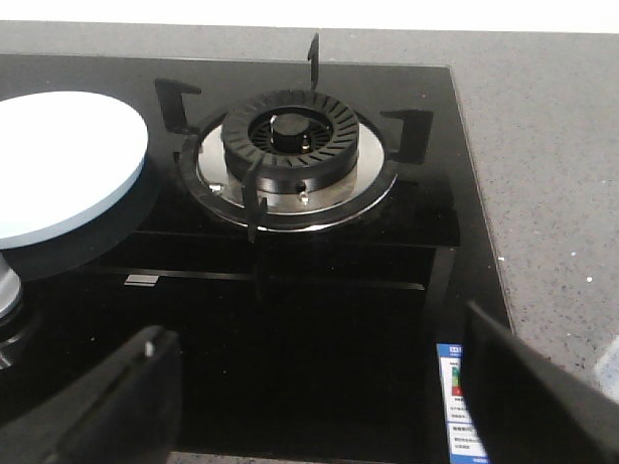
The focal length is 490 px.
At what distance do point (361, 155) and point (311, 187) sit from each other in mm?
61

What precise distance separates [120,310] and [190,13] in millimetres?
445

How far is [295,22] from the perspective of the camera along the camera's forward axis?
0.62m

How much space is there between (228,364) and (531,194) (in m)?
0.27

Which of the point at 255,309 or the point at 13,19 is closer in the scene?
the point at 255,309

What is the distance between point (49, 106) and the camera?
435mm

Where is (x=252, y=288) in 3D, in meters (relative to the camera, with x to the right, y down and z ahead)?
(-0.037, 0.036, 0.321)

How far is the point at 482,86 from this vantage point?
51.2 centimetres

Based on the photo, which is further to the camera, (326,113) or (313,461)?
(326,113)

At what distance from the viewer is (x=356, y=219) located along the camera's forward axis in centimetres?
36.3

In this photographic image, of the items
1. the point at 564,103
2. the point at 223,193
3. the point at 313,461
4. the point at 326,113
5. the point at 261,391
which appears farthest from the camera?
the point at 564,103

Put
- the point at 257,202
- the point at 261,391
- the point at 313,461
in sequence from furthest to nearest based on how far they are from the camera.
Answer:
the point at 257,202 > the point at 261,391 > the point at 313,461

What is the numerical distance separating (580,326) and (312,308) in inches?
6.45

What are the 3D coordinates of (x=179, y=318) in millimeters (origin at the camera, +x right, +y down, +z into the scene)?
(-80, 53, 306)

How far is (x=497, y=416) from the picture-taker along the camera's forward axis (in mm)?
96

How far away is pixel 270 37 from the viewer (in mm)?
595

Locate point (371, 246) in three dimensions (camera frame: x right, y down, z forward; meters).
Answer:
(0.044, 0.010, 0.346)

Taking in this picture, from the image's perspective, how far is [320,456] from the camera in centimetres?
24.9

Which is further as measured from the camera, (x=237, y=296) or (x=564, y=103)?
(x=564, y=103)

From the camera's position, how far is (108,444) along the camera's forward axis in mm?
81

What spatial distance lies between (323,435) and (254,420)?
37 mm

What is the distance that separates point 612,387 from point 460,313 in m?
0.09

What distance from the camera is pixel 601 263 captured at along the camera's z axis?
1.125 ft
